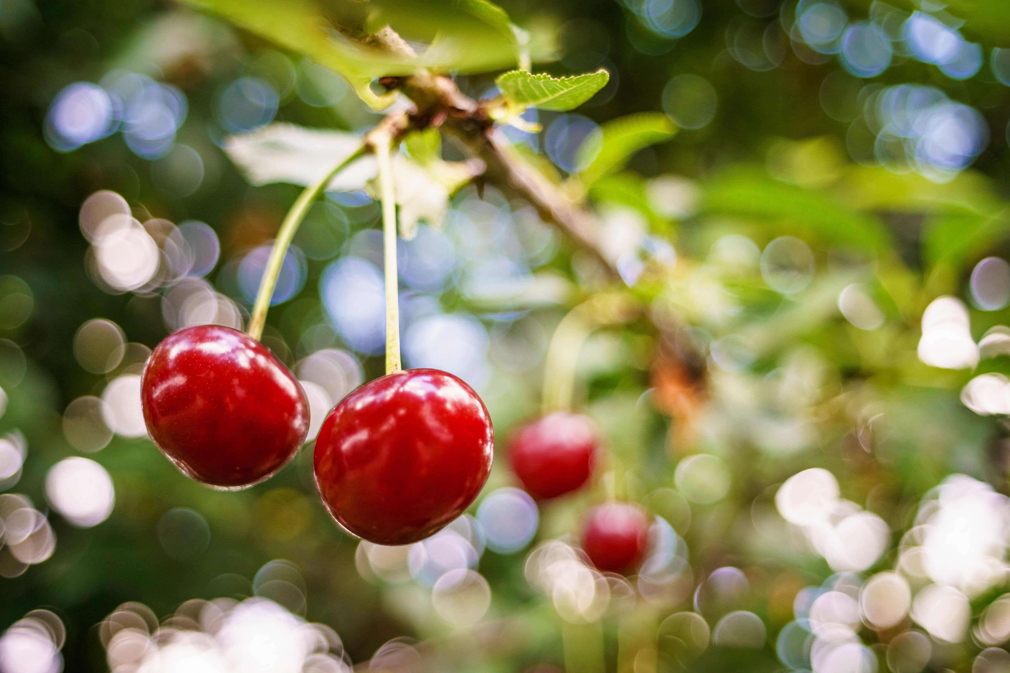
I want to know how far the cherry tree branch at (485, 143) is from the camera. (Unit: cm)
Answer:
roughly 10.3 cm
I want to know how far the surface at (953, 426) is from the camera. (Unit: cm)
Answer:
roughly 13.6 cm
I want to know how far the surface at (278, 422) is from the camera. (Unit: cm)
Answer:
roughly 8.2 cm
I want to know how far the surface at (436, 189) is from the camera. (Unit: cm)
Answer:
roughly 10.7 cm
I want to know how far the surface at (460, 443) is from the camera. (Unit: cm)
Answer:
roughly 7.7 cm
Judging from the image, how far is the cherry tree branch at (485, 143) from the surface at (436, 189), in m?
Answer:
roughly 0.010 m
